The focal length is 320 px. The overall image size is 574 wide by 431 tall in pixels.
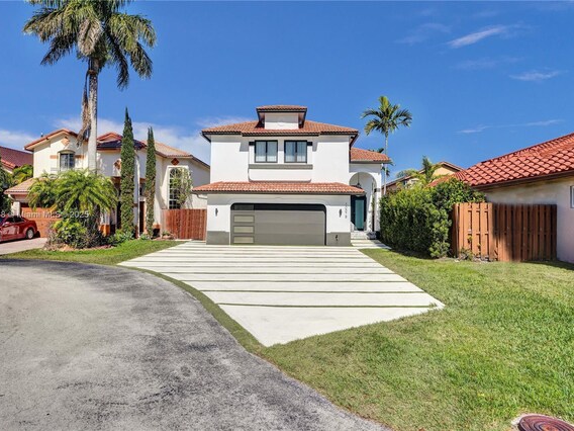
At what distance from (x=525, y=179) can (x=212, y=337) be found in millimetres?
11314

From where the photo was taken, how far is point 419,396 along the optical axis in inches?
118

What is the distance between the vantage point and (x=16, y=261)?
38.7ft

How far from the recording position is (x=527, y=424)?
257cm

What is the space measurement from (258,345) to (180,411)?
1532mm

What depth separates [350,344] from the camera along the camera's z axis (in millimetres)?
4198

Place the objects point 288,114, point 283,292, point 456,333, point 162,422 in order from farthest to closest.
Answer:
point 288,114 → point 283,292 → point 456,333 → point 162,422

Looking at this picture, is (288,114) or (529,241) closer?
(529,241)

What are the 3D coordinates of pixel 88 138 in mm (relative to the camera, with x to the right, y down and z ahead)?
(-11549, -4493, 18635)

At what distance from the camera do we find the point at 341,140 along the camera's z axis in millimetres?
19497

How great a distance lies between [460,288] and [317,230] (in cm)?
1106

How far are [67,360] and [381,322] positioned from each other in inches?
170

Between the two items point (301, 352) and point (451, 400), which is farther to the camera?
point (301, 352)

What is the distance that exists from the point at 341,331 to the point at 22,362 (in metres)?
4.03

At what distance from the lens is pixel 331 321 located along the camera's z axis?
526cm

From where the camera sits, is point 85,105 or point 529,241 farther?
point 85,105

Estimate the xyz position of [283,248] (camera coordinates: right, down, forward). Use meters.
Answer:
(-0.19, 1.69, 16.56)

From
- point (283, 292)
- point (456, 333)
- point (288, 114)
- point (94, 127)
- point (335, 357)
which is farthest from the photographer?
point (288, 114)

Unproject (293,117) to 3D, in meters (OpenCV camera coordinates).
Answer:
(0.40, -6.00, 19.90)

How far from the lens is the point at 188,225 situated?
67.8 ft

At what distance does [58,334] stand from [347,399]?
4241 mm

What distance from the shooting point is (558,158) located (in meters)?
10.8

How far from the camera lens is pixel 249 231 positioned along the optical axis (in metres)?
18.2
